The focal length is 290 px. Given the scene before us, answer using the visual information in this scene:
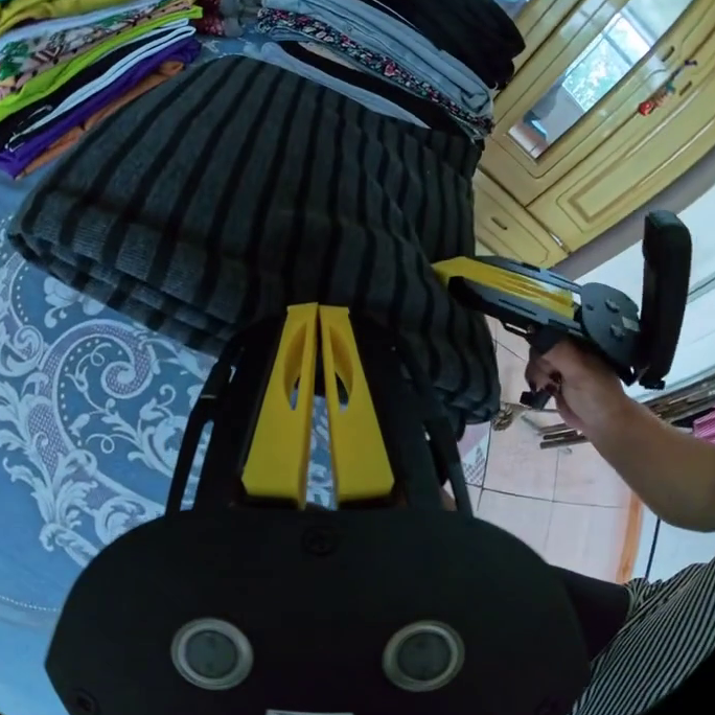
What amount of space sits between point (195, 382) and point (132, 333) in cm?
9.7

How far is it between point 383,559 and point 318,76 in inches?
30.46

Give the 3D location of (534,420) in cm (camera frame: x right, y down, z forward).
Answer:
(137.6, 51.5, 205.4)

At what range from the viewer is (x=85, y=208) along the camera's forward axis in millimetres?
156

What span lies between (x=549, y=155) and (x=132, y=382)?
187.6 cm

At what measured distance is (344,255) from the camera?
305mm

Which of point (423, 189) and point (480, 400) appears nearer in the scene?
point (480, 400)

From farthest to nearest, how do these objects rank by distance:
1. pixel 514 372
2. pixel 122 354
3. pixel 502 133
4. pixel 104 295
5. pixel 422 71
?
pixel 514 372
pixel 502 133
pixel 422 71
pixel 122 354
pixel 104 295

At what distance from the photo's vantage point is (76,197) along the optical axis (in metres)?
0.152

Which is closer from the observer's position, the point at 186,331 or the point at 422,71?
the point at 186,331

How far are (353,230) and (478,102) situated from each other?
505 mm

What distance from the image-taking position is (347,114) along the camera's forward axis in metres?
0.398

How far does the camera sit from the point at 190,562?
44 millimetres

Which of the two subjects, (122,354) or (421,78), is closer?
(122,354)

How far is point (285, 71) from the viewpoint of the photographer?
357mm

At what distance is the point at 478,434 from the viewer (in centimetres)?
171.4

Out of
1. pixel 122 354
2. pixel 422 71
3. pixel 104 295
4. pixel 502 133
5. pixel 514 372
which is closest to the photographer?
pixel 104 295

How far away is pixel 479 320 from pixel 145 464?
43.0cm

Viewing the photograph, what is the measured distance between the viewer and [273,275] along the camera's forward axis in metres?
0.268

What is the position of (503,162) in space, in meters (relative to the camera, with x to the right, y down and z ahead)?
(0.836, -1.019, 1.274)

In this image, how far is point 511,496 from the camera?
176.1cm

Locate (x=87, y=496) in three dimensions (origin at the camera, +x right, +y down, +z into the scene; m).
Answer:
(-0.275, 0.160, 0.206)

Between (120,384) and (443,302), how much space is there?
15.18 inches
